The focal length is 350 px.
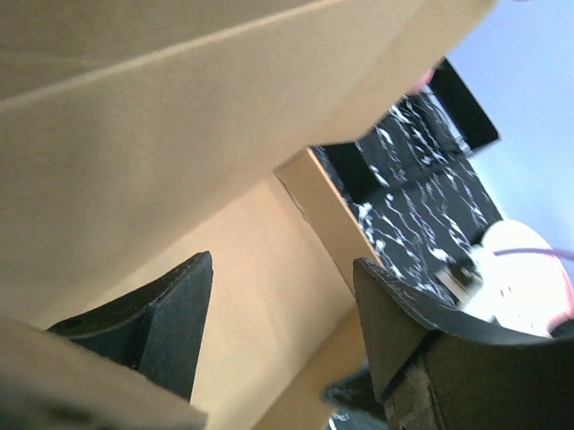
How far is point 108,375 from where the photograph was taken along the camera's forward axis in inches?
2.65

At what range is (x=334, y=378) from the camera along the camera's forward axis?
32.4 cm

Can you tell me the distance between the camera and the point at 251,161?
26.5 cm

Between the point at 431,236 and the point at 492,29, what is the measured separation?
34.2cm

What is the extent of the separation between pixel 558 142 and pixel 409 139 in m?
0.222

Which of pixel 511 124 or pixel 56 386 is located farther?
pixel 511 124

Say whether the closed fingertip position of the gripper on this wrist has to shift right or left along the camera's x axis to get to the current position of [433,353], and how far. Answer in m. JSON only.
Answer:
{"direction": "right", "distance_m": 0.029}

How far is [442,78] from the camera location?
563mm

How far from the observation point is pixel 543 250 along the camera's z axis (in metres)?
0.570

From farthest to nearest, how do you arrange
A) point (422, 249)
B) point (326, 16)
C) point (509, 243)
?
point (509, 243)
point (422, 249)
point (326, 16)

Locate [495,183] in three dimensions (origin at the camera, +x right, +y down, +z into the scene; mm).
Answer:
(357, -61, 597)

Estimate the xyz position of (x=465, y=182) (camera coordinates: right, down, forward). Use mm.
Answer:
(289, -59, 566)

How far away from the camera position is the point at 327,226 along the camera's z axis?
37.7 cm

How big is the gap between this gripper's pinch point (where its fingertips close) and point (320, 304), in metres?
0.247

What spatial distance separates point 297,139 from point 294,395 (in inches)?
9.23

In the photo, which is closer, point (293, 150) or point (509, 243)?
point (293, 150)

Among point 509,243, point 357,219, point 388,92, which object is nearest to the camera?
point 388,92

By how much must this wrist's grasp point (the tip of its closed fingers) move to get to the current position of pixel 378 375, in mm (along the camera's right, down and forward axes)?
(30, 30, -41)

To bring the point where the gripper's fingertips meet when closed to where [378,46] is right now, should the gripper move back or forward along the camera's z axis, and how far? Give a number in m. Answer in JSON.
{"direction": "forward", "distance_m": 0.058}

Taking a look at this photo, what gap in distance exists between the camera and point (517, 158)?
1.882 feet

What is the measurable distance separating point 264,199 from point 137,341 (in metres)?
0.294

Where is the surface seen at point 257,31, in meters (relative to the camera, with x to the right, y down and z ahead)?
(-0.011, -0.065, 0.120)

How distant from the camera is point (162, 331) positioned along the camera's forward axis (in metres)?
0.094

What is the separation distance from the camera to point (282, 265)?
364 millimetres

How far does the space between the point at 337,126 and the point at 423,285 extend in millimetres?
262

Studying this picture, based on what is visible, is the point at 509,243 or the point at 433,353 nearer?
the point at 433,353

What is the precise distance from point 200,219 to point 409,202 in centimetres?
31.0
